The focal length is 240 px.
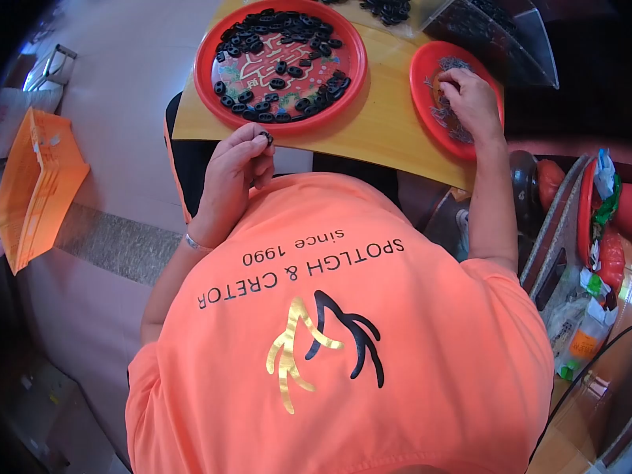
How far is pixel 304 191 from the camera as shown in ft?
0.908

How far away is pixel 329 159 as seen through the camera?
488 millimetres

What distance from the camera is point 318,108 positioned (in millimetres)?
308

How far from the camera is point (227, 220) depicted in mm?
251

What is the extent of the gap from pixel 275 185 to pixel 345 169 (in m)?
0.206

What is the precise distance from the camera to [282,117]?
0.305m

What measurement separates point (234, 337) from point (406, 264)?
141mm

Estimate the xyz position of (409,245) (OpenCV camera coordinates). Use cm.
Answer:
(7.7, 0.6, 19.2)

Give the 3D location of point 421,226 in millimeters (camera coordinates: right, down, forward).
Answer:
(461, -52, 994)

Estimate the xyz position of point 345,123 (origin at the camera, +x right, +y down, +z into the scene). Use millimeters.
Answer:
(40, -167, 326)

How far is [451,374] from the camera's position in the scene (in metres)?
0.121

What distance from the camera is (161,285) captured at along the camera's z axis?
0.277m

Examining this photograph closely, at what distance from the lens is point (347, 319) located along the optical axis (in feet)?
0.512

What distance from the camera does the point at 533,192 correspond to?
61.9 cm
